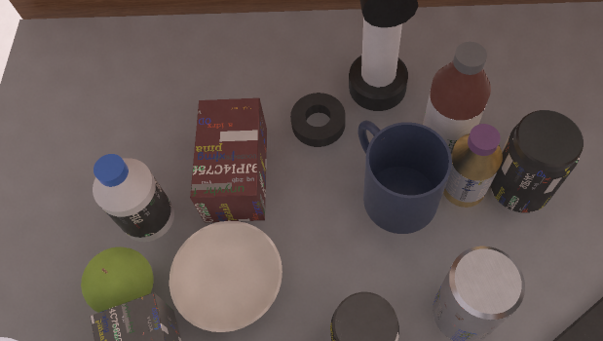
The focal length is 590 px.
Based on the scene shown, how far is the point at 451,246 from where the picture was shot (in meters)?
0.655

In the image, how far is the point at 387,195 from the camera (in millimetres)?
586

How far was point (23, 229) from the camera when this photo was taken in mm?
701

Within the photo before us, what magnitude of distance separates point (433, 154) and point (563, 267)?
0.617 feet

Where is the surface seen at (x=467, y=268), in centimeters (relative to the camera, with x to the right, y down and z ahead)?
(14.7, 8.7, 51.9)

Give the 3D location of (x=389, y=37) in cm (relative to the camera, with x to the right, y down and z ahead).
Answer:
(9.5, -14.5, 63.0)

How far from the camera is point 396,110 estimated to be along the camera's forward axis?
73.8 centimetres

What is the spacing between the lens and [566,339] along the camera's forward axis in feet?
1.940

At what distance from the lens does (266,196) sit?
2.290ft

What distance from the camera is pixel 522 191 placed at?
0.617 metres

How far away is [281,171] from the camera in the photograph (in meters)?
0.711

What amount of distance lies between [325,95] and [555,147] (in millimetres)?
283

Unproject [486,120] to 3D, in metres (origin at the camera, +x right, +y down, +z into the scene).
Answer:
(0.231, -0.063, 0.723)

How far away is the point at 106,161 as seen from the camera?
0.584 metres
